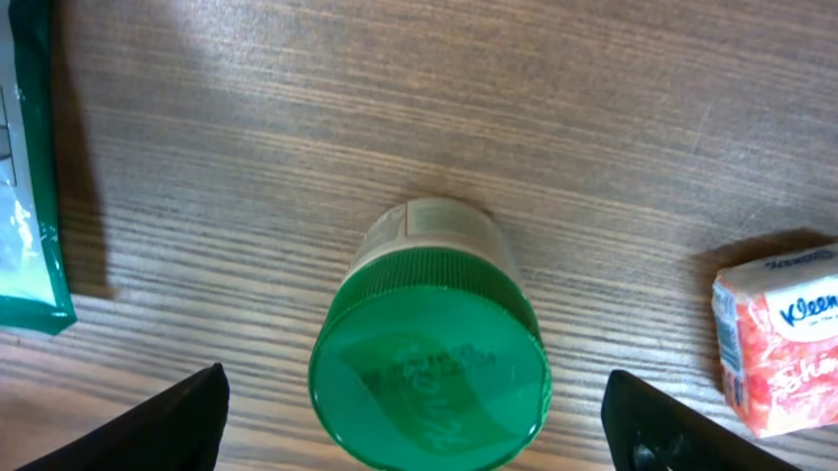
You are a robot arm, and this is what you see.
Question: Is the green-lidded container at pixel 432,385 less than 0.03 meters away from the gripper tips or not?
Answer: yes

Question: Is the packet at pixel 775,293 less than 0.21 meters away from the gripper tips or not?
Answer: yes

